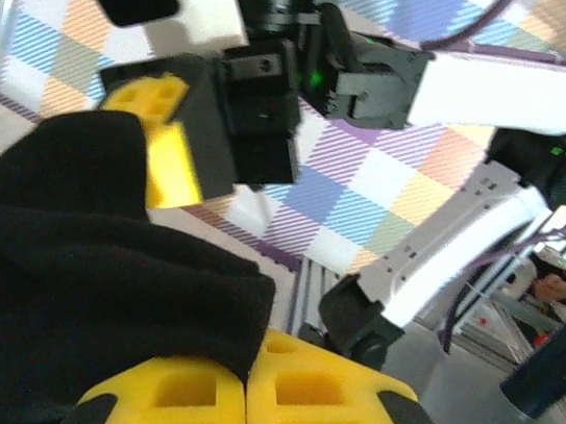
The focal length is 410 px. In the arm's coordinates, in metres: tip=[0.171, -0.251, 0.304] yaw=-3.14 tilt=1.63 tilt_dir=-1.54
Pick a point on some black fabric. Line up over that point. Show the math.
Black fabric: at (71, 288)
Where the gripper would land: below the image
Offset right in the image ≈ -0.040 m
Offset up in the image ≈ -0.001 m
Image right, in the arm's axes = (cos(yaw), sin(yaw)) = (cos(-3.14), sin(-3.14)) = (-1.000, -0.002)
Image up, in the arm's axes = (-sin(yaw), cos(yaw)) = (0.002, -1.000)
Move = offset right × image right + offset up × image up = -0.040 × (-1.000, -0.002) + (-0.001) × (0.002, -1.000) = (0.040, 0.001) m
New position = tip + move = (0.171, -0.251) + (0.040, 0.001) = (0.211, -0.250) m
Length of the move = √(0.040² + 0.001²) = 0.040 m
Lined up to begin with (within 0.02 m)? 0.040 ≥ 0.02, so no
